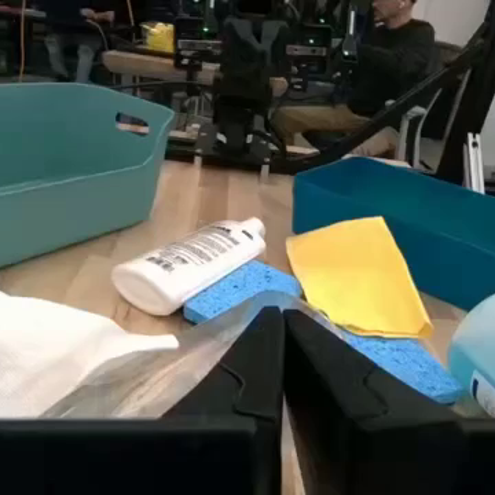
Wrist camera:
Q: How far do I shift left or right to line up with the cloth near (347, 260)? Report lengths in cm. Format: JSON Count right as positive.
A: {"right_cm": 9}
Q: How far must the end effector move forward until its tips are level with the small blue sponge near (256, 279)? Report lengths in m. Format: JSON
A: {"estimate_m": 0.27}
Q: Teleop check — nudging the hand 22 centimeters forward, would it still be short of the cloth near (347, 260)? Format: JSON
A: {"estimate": true}
